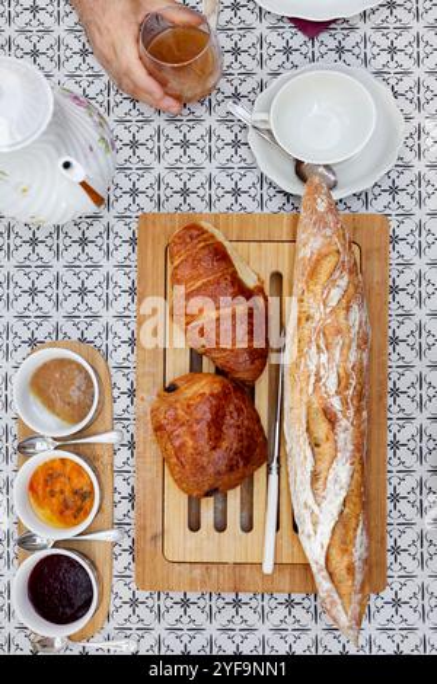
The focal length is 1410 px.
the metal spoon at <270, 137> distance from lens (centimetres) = 142
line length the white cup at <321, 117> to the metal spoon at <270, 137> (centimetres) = 5
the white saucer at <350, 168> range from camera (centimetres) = 142
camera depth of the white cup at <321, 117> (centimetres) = 141
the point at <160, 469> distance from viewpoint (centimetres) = 143
